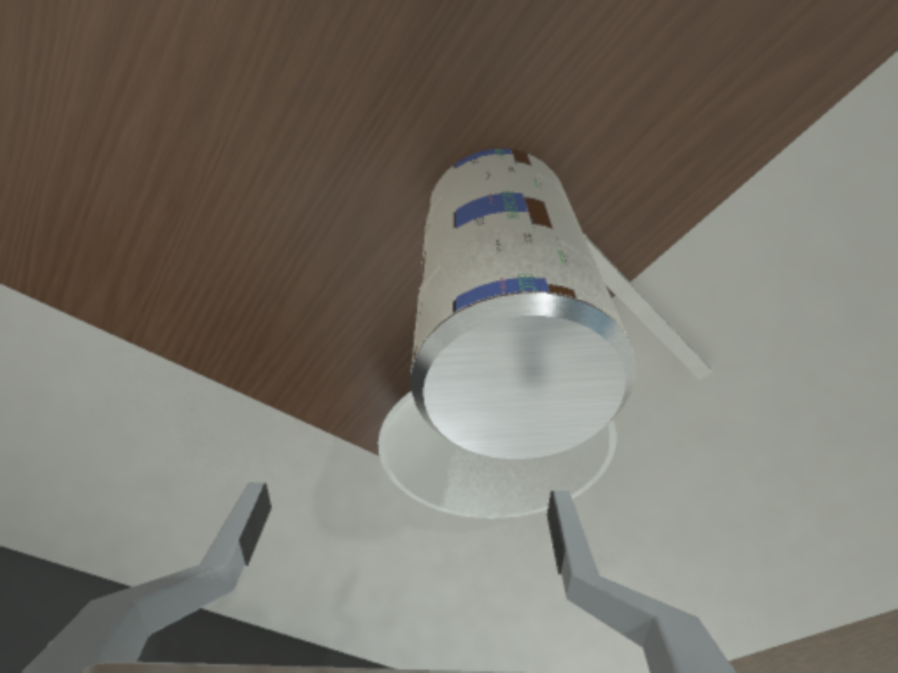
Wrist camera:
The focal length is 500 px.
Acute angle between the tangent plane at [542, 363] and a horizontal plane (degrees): 0°
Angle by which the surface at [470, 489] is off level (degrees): 52°
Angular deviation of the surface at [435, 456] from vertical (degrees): 40°
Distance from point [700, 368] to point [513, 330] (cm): 21.1 centimetres
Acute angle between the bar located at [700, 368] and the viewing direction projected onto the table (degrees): 47°
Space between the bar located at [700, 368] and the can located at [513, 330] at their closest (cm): 0.6 centimetres
